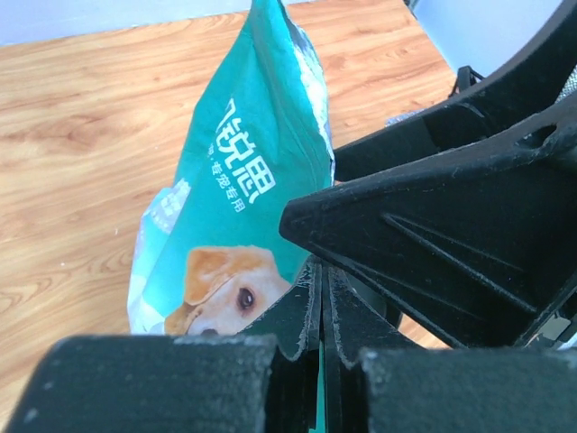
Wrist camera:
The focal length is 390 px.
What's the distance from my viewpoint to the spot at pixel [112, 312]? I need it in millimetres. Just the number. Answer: 451
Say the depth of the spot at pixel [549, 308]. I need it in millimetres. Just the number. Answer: 94
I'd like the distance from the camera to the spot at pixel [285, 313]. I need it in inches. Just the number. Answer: 3.6
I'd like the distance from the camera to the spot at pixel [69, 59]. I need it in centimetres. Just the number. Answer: 55.7
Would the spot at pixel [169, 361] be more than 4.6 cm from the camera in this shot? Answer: No.
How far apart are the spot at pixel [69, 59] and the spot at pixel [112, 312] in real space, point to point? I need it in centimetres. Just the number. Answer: 35.3
